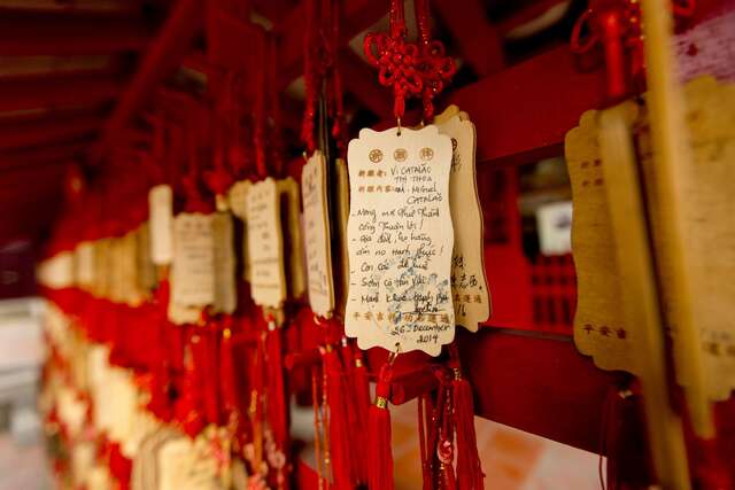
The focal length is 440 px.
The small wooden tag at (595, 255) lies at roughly 20.5 cm from the camera.
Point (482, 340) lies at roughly 26.4 cm from the camera.
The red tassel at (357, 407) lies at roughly 27.4 cm from the camera.
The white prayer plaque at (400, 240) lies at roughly 22.9 cm from the camera.
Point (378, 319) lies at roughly 23.2 cm from the camera.
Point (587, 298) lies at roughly 21.1 cm from the camera.
